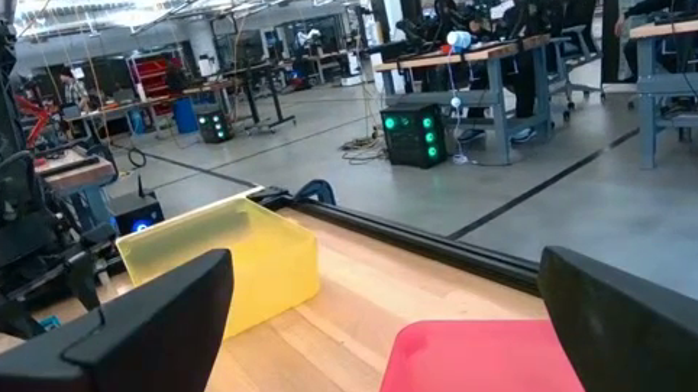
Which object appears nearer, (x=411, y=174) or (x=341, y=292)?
(x=341, y=292)

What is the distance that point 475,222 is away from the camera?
101.72 inches

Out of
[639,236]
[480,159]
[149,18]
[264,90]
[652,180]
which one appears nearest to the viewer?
[639,236]

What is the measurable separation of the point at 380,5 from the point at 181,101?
2.78 meters

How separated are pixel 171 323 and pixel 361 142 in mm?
4673

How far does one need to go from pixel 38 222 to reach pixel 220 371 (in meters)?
0.24

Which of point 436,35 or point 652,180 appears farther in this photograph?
point 436,35

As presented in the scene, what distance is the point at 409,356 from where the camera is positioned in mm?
321

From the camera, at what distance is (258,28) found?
557.2 centimetres

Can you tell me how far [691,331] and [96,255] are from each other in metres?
0.57

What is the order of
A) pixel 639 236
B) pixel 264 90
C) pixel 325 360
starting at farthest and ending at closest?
pixel 264 90 → pixel 639 236 → pixel 325 360

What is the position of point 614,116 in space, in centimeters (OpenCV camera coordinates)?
(228.0, -68.5, 400.9)

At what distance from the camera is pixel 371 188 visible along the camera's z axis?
3.48m

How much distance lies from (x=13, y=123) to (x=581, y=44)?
15.098ft

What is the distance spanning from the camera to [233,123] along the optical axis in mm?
6062

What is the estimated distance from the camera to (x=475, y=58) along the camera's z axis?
10.371ft

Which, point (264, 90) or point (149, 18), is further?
point (264, 90)

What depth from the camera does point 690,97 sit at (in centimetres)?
274.2

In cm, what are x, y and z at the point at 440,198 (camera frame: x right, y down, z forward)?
(58.7, 1.6, 301.4)

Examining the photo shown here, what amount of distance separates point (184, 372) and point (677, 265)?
2.24m

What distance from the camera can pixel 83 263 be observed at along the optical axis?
0.50 m

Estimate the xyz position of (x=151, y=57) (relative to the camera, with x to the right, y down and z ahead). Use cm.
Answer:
(-222.2, -156.6, 524.7)

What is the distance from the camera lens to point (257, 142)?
18.070 ft
